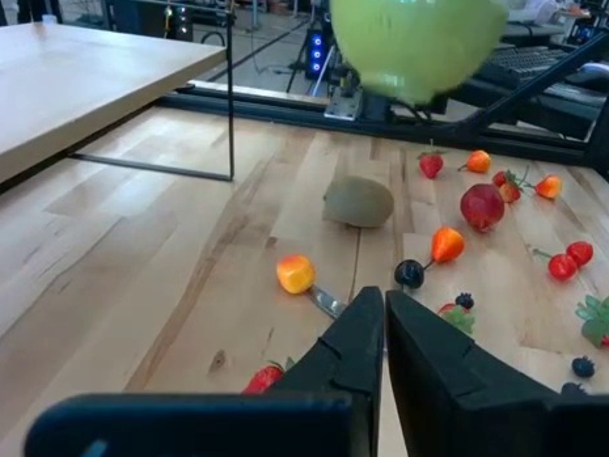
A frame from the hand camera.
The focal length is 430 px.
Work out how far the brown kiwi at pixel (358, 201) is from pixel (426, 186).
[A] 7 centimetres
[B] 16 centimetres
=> B
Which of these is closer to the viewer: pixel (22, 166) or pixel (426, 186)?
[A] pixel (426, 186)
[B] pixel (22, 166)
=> B
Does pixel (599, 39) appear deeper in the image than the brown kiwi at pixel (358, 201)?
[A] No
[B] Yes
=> B
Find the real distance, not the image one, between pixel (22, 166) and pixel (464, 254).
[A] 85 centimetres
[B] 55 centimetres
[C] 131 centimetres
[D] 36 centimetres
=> D
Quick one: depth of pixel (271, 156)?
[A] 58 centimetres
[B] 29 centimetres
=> A
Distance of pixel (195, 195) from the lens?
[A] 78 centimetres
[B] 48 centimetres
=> B
